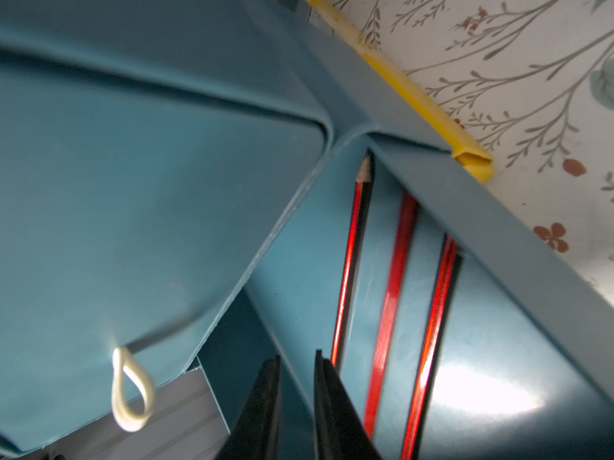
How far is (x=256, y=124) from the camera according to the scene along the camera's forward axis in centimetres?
4.5

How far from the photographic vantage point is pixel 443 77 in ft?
0.569

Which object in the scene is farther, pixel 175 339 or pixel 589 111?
pixel 589 111

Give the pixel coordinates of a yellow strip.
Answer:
(421, 99)

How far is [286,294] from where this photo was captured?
19.1 centimetres

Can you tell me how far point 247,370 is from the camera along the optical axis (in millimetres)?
187

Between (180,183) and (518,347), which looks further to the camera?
(518,347)

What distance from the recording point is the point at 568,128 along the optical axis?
13.6 centimetres

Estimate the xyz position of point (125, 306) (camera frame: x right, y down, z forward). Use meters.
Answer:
(-0.047, 0.018, 0.065)

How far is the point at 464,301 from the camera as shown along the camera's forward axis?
0.108 metres

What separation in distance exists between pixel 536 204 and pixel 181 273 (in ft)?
0.600

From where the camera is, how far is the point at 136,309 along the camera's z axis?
0.070 metres

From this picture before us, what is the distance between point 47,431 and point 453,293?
7.34 inches

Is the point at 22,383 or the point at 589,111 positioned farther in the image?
the point at 589,111

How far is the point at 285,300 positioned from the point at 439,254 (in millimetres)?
117

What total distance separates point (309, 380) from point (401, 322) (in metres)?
0.096

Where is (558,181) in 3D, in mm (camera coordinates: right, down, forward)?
(134, -24, 141)

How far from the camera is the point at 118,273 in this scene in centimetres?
5.5
